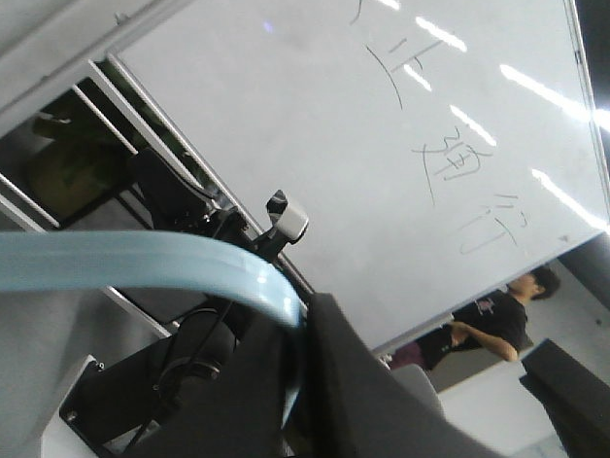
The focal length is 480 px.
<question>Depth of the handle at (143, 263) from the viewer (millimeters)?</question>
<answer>Somewhere near 82 millimeters.</answer>
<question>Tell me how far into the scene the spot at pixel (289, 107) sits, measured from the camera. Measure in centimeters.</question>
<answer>Maybe 105.4 centimeters.</answer>
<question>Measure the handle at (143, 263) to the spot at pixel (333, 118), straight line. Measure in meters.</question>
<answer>Just about 1.039 meters.</answer>
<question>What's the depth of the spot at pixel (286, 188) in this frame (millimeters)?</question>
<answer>Somewhere near 1169 millimeters.</answer>
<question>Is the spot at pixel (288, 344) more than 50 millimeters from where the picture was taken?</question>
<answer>Yes</answer>
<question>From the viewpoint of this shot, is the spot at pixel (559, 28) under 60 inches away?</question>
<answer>Yes</answer>
